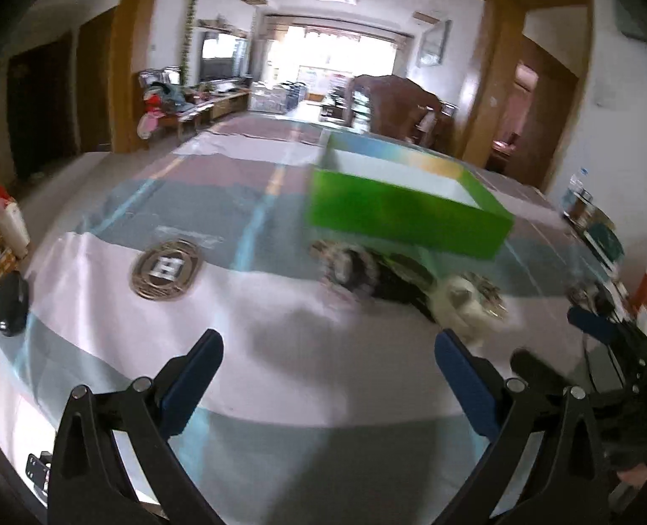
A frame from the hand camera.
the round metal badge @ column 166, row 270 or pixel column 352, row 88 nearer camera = round metal badge @ column 166, row 270
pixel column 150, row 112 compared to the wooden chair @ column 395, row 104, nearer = wooden chair @ column 395, row 104
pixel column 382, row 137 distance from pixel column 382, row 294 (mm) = 684
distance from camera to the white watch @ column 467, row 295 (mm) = 211
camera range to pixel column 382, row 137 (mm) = 745
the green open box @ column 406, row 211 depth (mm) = 280
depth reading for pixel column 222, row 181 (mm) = 356
